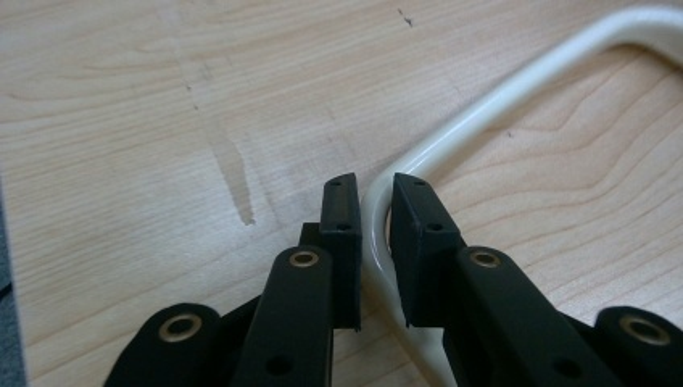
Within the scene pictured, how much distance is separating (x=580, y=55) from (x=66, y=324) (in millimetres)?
210

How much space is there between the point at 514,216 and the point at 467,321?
0.067 meters

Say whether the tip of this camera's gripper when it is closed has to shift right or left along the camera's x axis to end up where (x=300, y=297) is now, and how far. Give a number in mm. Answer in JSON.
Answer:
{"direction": "left", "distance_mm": 17}

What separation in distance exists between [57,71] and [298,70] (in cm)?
10.4

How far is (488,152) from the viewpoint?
5.14 inches

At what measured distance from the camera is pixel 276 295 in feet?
0.202

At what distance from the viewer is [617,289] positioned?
113 mm

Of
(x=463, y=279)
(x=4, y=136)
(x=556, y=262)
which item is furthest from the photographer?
(x=4, y=136)

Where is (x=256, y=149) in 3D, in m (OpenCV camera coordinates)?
(-0.032, -0.017, 0.133)

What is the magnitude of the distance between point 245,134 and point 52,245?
78mm

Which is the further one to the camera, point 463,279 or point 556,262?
point 556,262

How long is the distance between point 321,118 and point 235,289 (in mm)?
70

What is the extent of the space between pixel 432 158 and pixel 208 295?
86mm

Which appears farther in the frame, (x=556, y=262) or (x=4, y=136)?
(x=4, y=136)

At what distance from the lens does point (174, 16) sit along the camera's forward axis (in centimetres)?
15.7

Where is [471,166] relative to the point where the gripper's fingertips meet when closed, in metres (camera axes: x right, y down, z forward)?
(0.038, -0.017, 0.015)

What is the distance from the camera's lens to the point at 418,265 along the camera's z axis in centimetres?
7.7

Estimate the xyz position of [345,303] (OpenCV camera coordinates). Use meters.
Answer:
(0.001, 0.025, 0.079)

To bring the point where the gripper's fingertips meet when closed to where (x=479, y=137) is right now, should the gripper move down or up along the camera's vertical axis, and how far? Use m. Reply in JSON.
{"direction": "up", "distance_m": 0.029}

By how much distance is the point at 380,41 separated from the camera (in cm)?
15.0

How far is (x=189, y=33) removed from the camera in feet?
0.505

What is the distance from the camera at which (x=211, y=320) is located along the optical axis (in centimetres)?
6.1

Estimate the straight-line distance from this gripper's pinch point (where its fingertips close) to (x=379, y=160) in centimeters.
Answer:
2.7

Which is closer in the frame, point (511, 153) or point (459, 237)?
point (459, 237)

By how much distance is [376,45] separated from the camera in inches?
5.87

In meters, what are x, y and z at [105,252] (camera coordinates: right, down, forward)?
(-0.082, 0.020, 0.120)

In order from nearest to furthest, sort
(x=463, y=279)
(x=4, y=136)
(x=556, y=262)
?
(x=463, y=279)
(x=556, y=262)
(x=4, y=136)
